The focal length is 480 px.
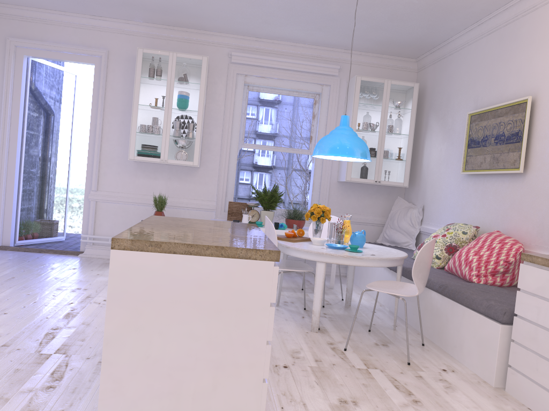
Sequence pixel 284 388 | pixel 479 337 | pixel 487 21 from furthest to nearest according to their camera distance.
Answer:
pixel 487 21 > pixel 479 337 > pixel 284 388

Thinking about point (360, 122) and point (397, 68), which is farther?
point (397, 68)

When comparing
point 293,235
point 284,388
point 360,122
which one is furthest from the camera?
point 360,122

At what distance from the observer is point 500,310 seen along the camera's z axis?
9.57 feet

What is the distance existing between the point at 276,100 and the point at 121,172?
219 centimetres

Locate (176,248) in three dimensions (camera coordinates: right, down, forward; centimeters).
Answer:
(-38, 17, 185)

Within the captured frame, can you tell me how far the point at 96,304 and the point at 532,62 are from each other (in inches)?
162

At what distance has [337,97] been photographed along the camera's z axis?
6202 millimetres

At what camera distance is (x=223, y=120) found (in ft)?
19.8

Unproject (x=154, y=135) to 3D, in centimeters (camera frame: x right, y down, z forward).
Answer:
(-141, -83, 557)

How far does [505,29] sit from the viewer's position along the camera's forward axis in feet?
14.4

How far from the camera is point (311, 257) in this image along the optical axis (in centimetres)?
367

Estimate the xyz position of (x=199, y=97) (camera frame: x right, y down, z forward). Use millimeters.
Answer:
(-889, -1281, 5611)

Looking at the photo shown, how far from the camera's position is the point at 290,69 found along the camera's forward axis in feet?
20.1

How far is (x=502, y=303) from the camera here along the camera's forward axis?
3.00m

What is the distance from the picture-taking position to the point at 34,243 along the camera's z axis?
6380mm

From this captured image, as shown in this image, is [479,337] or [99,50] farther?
[99,50]

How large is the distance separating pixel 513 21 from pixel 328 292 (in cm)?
317

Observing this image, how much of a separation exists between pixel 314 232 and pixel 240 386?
99.1 inches

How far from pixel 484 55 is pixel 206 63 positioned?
3026 millimetres

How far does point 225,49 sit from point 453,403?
15.9ft

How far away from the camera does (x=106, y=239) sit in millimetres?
5955

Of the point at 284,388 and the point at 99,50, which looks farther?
the point at 99,50
